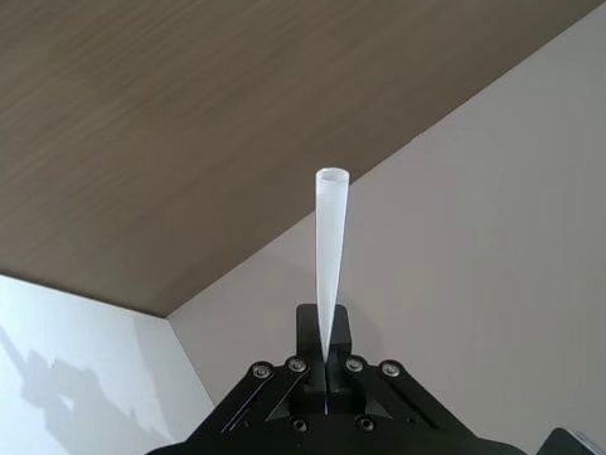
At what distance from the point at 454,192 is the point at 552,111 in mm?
183

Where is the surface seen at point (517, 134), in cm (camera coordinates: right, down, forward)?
(31.1, -13.5, 71.3)

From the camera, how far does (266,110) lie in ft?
1.616

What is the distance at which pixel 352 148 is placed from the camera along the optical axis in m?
0.663

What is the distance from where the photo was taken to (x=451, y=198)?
71.6cm

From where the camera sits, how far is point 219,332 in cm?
74.8

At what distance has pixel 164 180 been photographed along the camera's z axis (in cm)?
49.3

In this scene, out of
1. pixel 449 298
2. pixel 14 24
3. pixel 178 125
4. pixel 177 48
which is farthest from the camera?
pixel 449 298

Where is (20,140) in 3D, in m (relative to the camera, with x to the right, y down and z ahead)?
(-0.203, -0.063, 0.352)

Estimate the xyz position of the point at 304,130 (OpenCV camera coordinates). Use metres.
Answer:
(0.001, -0.111, 0.563)

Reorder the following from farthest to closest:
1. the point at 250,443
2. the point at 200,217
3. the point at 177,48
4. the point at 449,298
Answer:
the point at 449,298
the point at 200,217
the point at 177,48
the point at 250,443

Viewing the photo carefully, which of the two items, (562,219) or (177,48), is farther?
(562,219)

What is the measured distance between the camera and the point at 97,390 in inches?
19.38

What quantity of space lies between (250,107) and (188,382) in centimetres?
42.0

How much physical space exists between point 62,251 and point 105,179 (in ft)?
0.355

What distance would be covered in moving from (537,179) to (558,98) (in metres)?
0.129

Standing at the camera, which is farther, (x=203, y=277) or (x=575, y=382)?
(x=203, y=277)

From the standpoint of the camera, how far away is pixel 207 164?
0.511 meters

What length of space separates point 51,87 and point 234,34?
14.3 cm

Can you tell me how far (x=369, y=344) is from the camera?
687 millimetres

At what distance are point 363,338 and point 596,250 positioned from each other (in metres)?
0.327

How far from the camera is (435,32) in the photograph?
552 millimetres

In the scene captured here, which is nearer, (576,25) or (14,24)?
(14,24)
